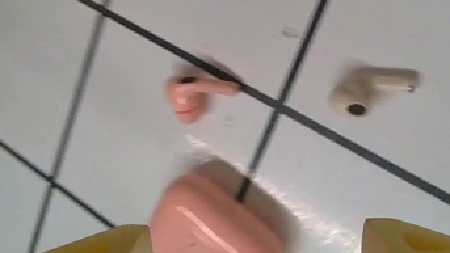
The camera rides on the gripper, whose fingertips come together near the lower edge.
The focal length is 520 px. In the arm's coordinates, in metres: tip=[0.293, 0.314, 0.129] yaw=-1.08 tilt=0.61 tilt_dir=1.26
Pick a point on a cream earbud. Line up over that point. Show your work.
Cream earbud: pixel (374, 89)
Spot straight below the gripper: (386, 135)
Gap right in the image ≈ -0.004 m
Gap up in the image ≈ 0.017 m
Image right, in the arm's axes = (cos(yaw), sin(yaw)) = (cos(-1.08), sin(-1.08)) = (0.471, -0.882)
Image up, in the arm's axes = (-sin(yaw), cos(yaw)) = (0.882, 0.471)
Move = gap right × image right + gap up × image up = -0.004 × (0.471, -0.882) + 0.017 × (0.882, 0.471) = (0.013, 0.012) m
New position = tip + move = (0.293, 0.314) + (0.013, 0.012) = (0.306, 0.326) m
Length of the move = √(0.013² + 0.012²) = 0.018 m
Lined up before moving (within 0.02 m)? 0.018 < 0.02, so yes
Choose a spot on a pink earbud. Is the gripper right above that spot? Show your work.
Pink earbud: pixel (197, 92)
Spot straight below the gripper: (386, 135)
Gap right in the image ≈ -0.076 m
Gap up in the image ≈ 0.015 m
Image right, in the arm's axes = (cos(yaw), sin(yaw)) = (cos(-1.08), sin(-1.08)) = (0.471, -0.882)
Image up, in the arm's axes = (-sin(yaw), cos(yaw)) = (0.882, 0.471)
Move = gap right × image right + gap up × image up = -0.076 × (0.471, -0.882) + 0.015 × (0.882, 0.471) = (-0.023, 0.074) m
New position = tip + move = (0.293, 0.314) + (-0.023, 0.074) = (0.270, 0.388) m
Length of the move = √((-0.023)² + 0.074²) = 0.077 m
Lined up (within 0.02 m)? 0.077 ≥ 0.02, so no
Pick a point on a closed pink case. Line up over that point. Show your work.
Closed pink case: pixel (214, 239)
Spot straight below the gripper: (386, 135)
Gap right in the image ≈ -0.066 m
Gap up in the image ≈ -0.044 m
Image right, in the arm's axes = (cos(yaw), sin(yaw)) = (cos(-1.08), sin(-1.08)) = (0.471, -0.882)
Image up, in the arm's axes = (-sin(yaw), cos(yaw)) = (0.882, 0.471)
Move = gap right × image right + gap up × image up = -0.066 × (0.471, -0.882) + (-0.044) × (0.882, 0.471) = (-0.070, 0.037) m
New position = tip + move = (0.293, 0.314) + (-0.070, 0.037) = (0.223, 0.351) m
Length of the move = √((-0.070)² + 0.037²) = 0.079 m
Lined up before moving (within 0.02 m)? 0.079 ≥ 0.02, so no
